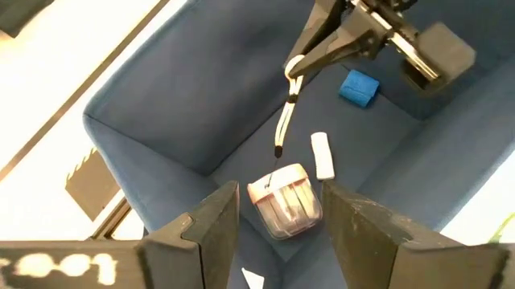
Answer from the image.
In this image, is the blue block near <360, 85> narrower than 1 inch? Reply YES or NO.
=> NO
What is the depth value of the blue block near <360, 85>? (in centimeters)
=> The blue block near <360, 85> appears at a camera distance of 44.2 centimeters.
